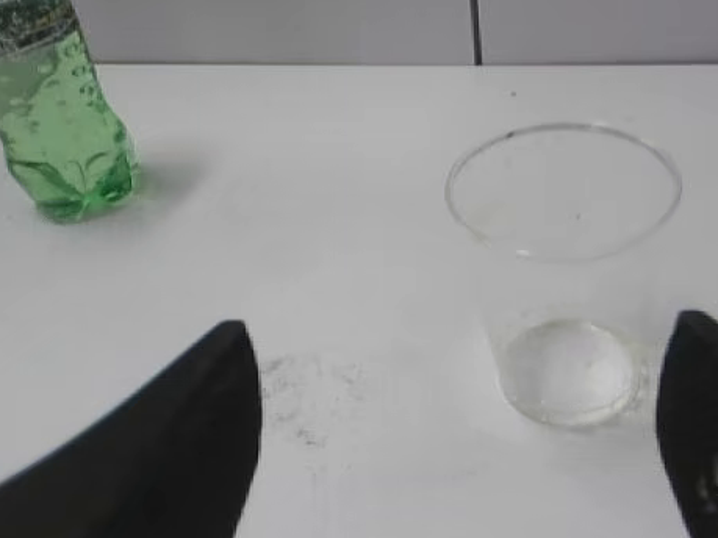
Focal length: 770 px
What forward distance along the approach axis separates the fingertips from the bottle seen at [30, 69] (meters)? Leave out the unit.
0.260
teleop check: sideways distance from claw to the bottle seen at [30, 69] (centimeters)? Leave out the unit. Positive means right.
-19.4
